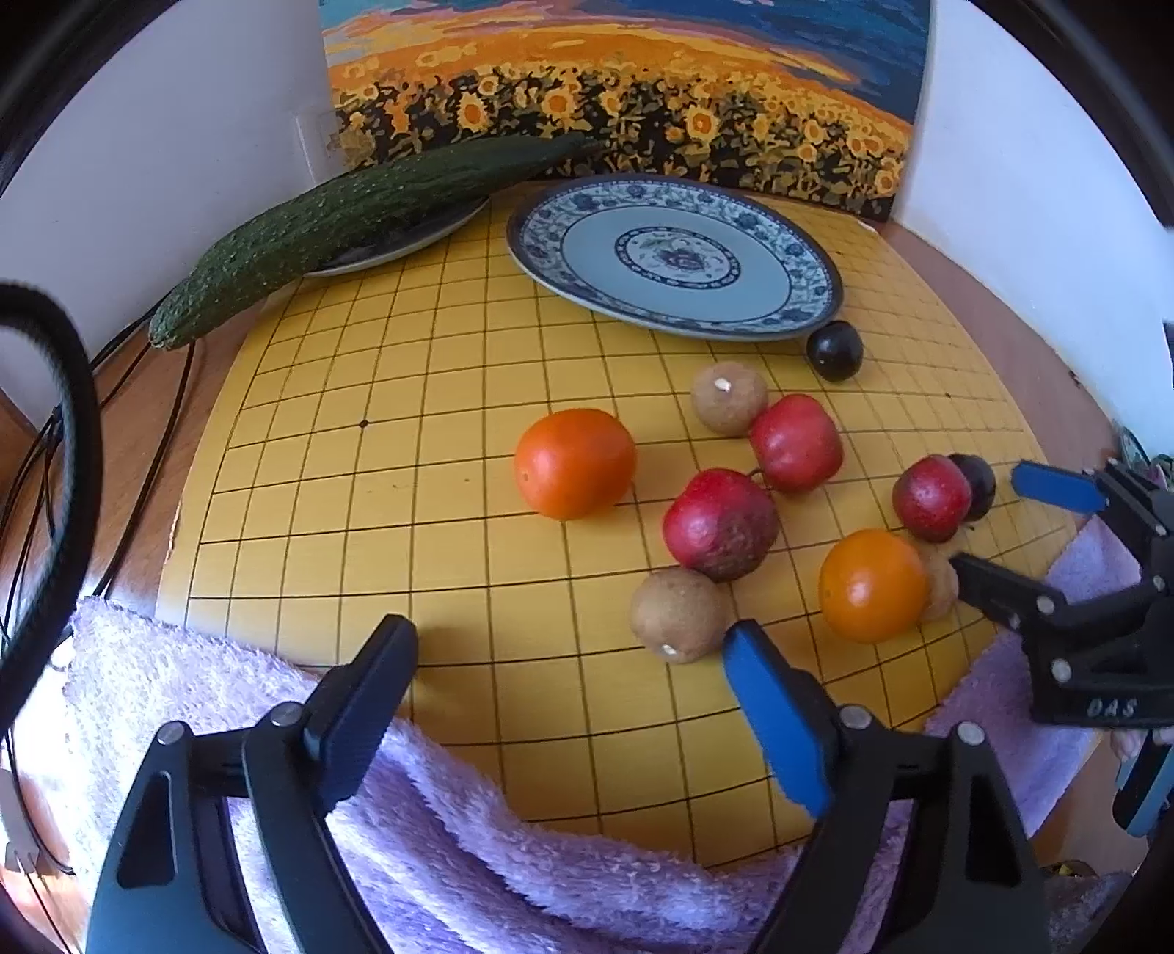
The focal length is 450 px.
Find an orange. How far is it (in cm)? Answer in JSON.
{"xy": [577, 459], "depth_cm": 11.6}
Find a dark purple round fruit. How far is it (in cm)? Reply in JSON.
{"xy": [833, 349], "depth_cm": 15.6}
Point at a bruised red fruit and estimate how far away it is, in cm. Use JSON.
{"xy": [719, 528], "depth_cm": 10.7}
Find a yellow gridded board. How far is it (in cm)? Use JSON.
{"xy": [352, 492], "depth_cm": 14.2}
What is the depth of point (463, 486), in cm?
14.3
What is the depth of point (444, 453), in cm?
14.9
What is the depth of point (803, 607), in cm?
12.2
